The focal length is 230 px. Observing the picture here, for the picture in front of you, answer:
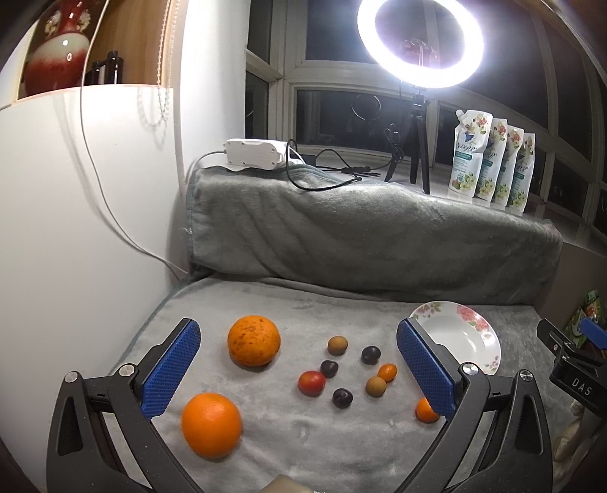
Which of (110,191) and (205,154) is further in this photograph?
(205,154)

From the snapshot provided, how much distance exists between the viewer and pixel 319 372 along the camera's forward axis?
0.871 feet

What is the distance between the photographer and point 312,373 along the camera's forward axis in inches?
10.31

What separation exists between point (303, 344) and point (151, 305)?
0.284 m

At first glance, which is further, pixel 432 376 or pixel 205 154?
pixel 205 154

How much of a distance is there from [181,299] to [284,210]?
255 mm

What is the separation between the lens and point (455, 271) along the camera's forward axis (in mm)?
362

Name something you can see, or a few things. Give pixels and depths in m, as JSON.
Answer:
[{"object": "speckled orange", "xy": [253, 340], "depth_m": 0.277}, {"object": "kumquat", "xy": [388, 372], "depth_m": 0.264}, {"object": "grey blanket", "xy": [304, 448], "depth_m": 0.190}, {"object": "smooth orange", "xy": [211, 424], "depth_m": 0.167}, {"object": "red cherry tomato", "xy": [311, 383], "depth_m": 0.251}]

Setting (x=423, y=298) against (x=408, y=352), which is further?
(x=423, y=298)

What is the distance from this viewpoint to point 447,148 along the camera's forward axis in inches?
35.35

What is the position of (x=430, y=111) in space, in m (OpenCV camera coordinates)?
(0.615, -0.659, 0.821)

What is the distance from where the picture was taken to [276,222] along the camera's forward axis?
15.45 inches

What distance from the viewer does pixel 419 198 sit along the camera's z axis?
0.339m

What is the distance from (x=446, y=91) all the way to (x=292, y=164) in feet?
3.269

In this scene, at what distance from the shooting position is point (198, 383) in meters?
0.254

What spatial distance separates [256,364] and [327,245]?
21.7 centimetres

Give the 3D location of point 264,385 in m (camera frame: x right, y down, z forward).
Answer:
(-0.045, 0.173, 0.267)

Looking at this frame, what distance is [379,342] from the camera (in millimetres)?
329
